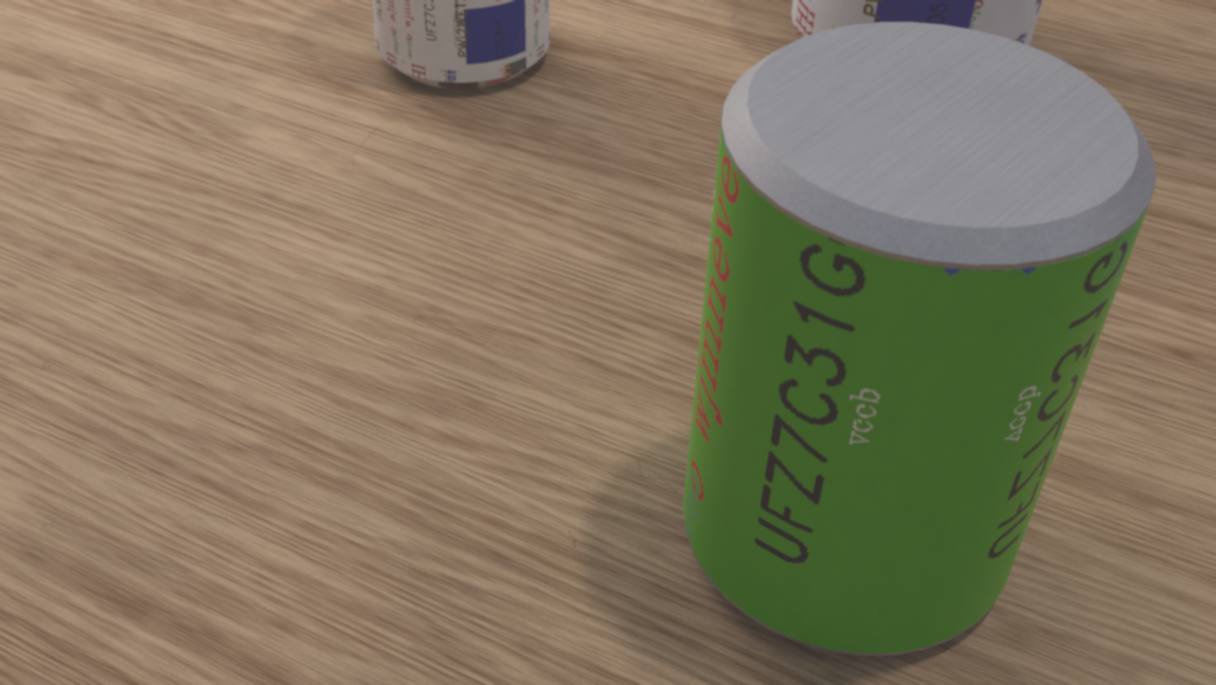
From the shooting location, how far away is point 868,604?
0.249m

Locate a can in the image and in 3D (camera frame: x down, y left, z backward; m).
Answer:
(898, 323), at (-0.003, -0.046, -0.202)

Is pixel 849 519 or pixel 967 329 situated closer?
pixel 967 329

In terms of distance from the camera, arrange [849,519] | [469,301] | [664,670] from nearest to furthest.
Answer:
[849,519] → [664,670] → [469,301]

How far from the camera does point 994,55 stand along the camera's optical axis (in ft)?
0.765

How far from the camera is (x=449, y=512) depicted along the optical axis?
0.291 metres

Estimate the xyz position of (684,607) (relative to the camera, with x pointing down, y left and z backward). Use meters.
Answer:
(0.057, -0.017, -0.273)

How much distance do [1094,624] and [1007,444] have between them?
74 mm

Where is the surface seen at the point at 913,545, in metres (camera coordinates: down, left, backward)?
(0.038, -0.057, -0.237)

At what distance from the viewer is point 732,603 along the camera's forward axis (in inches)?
10.59

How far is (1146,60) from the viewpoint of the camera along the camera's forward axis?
0.460m

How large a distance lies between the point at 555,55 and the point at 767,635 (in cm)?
25.1

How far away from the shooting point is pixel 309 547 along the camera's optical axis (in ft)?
0.927

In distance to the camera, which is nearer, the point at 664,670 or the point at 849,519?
the point at 849,519

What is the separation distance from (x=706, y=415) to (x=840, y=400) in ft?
0.133

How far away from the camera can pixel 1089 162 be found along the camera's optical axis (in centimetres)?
20.7

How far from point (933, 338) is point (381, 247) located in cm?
20.2

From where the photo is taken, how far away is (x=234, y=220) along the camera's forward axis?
37.3cm
